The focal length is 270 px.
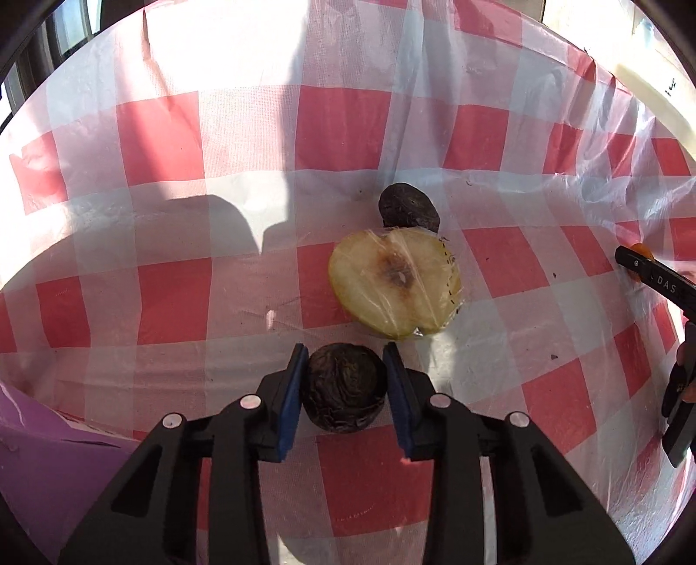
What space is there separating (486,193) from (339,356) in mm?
177

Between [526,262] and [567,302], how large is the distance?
4.5 centimetres

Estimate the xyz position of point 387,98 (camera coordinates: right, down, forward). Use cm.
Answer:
(2.3, -10.9, 12.7)

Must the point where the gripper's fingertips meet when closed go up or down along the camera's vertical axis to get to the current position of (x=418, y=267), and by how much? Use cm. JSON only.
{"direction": "up", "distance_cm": 4.4}

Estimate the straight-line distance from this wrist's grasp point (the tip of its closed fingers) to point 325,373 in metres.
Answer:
0.032

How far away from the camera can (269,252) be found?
162 millimetres

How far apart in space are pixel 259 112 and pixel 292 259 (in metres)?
0.089

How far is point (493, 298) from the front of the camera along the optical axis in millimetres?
146

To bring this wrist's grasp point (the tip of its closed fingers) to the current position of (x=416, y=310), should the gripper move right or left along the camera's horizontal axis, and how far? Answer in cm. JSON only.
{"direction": "right", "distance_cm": 3.0}

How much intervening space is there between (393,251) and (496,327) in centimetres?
7.6

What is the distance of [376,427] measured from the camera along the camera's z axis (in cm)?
11.3

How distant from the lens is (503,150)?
169mm

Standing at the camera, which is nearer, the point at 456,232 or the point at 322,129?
the point at 322,129

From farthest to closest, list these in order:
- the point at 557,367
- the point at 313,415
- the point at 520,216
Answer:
the point at 520,216
the point at 557,367
the point at 313,415

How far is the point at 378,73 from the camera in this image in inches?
4.47

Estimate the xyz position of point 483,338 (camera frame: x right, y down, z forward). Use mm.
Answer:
(76, 29, 134)

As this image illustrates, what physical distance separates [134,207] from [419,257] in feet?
0.570

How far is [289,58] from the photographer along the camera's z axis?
0.315 ft

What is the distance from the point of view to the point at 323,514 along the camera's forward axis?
0.090 meters

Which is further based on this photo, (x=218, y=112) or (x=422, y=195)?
(x=422, y=195)

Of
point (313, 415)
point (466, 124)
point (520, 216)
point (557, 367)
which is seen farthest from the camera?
point (520, 216)

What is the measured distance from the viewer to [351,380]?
9.8cm

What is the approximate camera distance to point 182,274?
150 mm

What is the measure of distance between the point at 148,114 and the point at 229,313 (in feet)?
0.409

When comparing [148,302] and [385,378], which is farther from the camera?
[148,302]

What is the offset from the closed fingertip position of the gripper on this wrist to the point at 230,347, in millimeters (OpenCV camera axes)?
(-62, -2, 2)

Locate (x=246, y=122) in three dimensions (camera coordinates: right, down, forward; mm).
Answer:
(-54, -89, 118)
